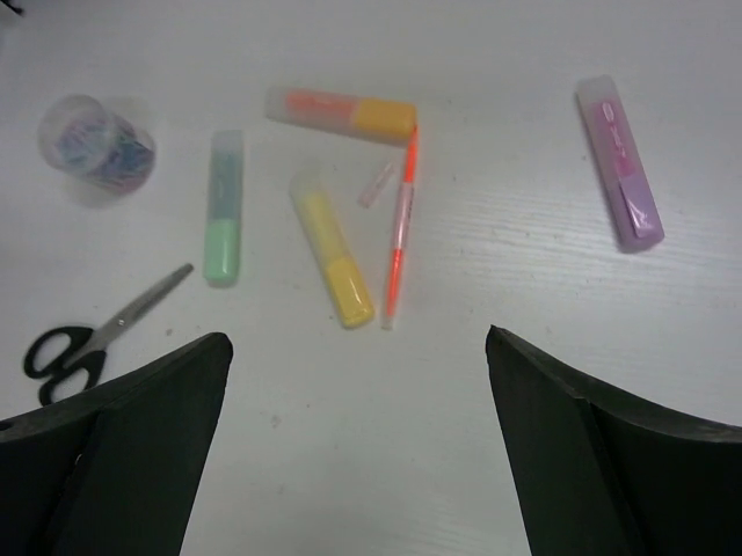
<question>Using column numbers that increase to the right, is the column of the pink marker at [624, 178] the smaller number compared with the orange marker at [406, 196]?</question>
<answer>no</answer>
<question>Which direction, as seen by the camera, would carry the pink marker at [624, 178] toward the orange marker at [406, 196] rather than away from it: left or right?</question>
<answer>left</answer>
<question>An instruction says 'move ___ from the yellow marker at [339, 266] to reach the green marker at [227, 150]' in the camera's view. Which word would make it wrong, right or left?</question>
<answer>right</answer>
<question>Is the list [the yellow marker at [339, 266], the green marker at [227, 150]] already sorted by image x from largest to smallest, with x growing rightward?</question>
<answer>yes</answer>
